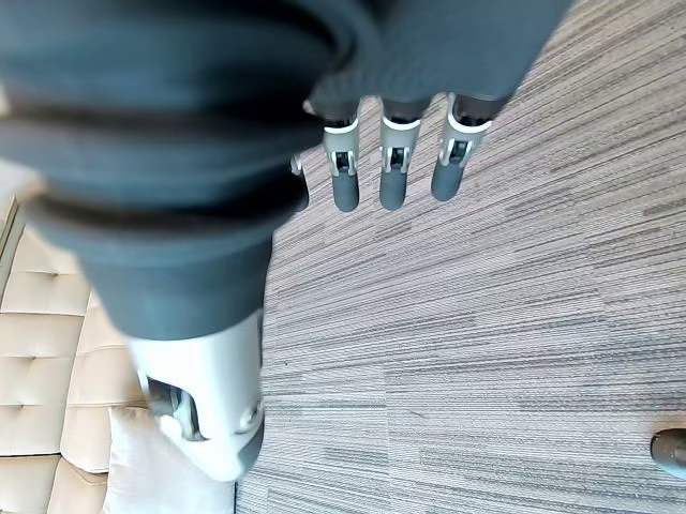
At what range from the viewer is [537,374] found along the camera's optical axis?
1.972 ft

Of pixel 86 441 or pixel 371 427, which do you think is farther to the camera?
pixel 86 441

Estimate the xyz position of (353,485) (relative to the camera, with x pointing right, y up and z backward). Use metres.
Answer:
(0.062, -0.504, -0.816)

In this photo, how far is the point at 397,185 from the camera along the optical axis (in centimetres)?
16.8

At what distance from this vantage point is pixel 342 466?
0.846m

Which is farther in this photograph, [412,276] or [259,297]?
[412,276]

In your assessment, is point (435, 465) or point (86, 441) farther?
point (86, 441)

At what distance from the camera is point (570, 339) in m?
0.575

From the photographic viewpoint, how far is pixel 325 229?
106.2cm

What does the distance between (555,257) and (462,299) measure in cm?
18.3

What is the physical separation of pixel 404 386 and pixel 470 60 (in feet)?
2.583

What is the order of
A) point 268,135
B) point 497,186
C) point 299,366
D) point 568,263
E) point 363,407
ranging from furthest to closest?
point 299,366 > point 363,407 > point 497,186 > point 568,263 > point 268,135

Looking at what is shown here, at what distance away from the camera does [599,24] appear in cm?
62.0

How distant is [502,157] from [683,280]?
36.7cm

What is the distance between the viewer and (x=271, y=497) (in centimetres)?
98.3

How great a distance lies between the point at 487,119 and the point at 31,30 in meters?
0.106

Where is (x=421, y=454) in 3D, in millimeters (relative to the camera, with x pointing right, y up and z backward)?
(201, -380, -721)

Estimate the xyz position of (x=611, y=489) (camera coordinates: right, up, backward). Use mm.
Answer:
(428, -322, -504)

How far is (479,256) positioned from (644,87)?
38.1 cm

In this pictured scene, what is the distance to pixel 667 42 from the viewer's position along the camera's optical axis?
54.4cm

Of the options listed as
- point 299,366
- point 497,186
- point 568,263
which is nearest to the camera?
point 568,263

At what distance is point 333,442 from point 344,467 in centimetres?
6.1

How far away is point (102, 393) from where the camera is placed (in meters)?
1.110
